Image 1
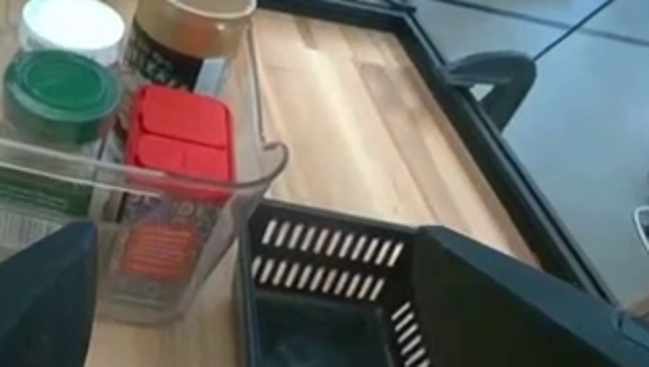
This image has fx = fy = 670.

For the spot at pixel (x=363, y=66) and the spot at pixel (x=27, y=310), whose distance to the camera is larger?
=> the spot at pixel (x=363, y=66)
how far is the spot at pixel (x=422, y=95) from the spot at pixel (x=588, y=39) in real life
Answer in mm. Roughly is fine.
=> approximately 3170 mm
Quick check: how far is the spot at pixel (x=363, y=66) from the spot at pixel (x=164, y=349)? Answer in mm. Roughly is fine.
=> approximately 344 mm
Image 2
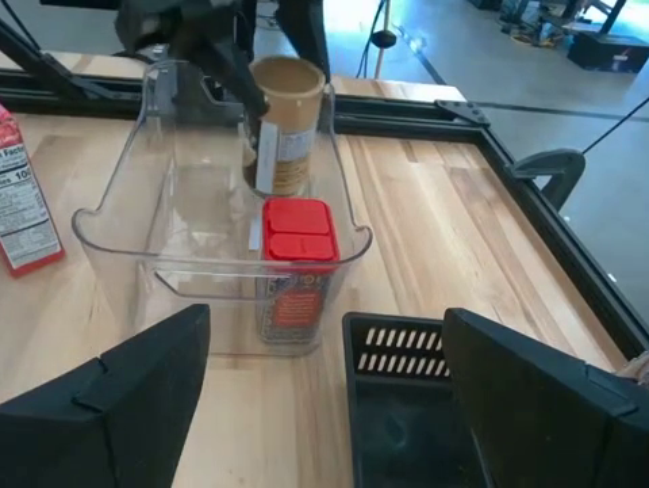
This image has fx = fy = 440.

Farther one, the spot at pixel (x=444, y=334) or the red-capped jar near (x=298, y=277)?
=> the red-capped jar near (x=298, y=277)
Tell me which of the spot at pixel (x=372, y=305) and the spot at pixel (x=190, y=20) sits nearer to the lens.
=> the spot at pixel (x=190, y=20)
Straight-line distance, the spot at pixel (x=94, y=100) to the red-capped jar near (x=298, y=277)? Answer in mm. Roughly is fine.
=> approximately 395 mm
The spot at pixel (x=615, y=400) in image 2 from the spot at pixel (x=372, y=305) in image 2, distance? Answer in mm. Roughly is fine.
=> approximately 301 mm
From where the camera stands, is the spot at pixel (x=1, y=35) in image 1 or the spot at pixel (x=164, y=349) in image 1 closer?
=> the spot at pixel (x=164, y=349) in image 1
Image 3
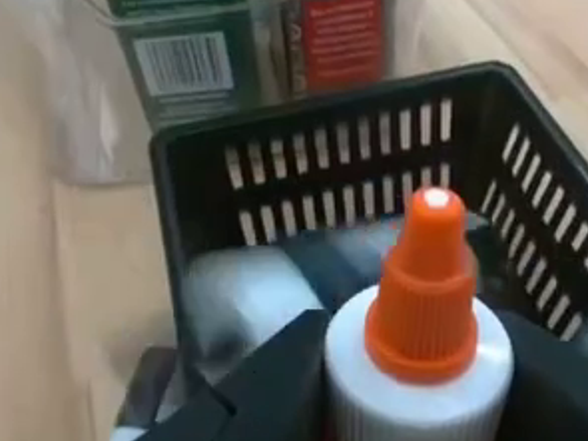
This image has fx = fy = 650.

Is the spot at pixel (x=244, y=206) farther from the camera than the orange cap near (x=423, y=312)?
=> yes
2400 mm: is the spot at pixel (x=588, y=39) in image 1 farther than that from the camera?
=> yes
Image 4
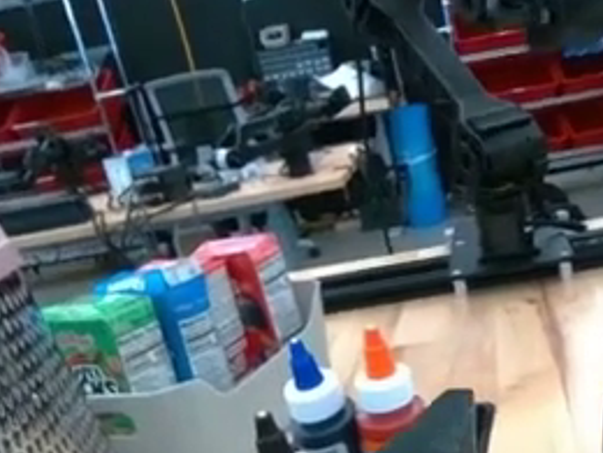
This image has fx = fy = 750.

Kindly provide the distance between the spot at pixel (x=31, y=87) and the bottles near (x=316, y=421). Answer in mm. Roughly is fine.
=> approximately 5060 mm
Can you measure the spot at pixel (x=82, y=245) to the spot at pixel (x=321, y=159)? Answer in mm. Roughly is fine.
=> approximately 736 mm
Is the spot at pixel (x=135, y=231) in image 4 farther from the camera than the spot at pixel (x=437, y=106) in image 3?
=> yes
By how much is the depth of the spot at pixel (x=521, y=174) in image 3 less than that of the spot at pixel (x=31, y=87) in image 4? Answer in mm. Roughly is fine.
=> 4896 mm
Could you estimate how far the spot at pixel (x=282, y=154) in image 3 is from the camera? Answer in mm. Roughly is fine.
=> approximately 208 mm
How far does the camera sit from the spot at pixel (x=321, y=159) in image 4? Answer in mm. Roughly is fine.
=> approximately 2449 mm
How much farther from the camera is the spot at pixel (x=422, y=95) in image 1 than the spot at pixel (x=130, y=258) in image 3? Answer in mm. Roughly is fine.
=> 345 mm
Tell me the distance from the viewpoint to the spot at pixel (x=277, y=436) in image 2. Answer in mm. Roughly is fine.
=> approximately 271 mm
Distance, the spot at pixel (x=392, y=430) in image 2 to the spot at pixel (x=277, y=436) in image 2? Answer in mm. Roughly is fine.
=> approximately 75 mm
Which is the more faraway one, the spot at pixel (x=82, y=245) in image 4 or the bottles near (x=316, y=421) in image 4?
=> the spot at pixel (x=82, y=245) in image 4
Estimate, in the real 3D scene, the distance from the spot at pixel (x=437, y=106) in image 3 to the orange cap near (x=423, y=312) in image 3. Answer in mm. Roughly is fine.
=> approximately 139 mm
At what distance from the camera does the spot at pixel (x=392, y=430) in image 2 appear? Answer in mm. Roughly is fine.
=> approximately 287 mm
